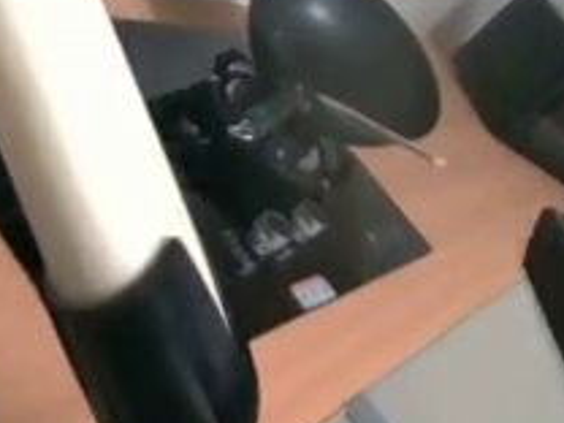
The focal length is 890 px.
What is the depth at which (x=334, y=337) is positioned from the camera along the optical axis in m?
0.785

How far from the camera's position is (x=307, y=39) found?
988mm

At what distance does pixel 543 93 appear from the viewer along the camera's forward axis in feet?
4.839

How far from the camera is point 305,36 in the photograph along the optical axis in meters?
0.987

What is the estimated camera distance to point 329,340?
77.6 cm

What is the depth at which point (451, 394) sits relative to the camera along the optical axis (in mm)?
1931
